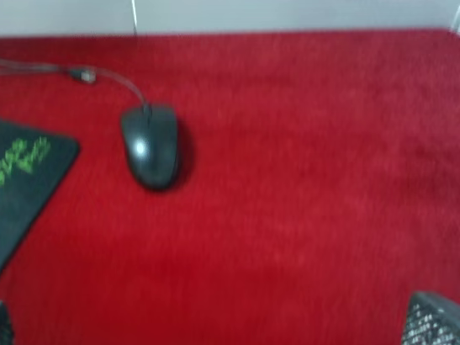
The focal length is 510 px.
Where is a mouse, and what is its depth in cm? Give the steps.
Location: (149, 125)
Edges: (125, 149), (177, 145)
Apparent size = √((177 - 125)² + (149 - 145)²) = 52 px
Actual size ≈ 5.0 cm
Depth = focal length · actual size / apparent size = 510 · 5.0 / 52 = 49.0 cm
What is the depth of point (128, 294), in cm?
42.9
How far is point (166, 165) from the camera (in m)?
0.487
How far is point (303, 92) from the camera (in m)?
0.580
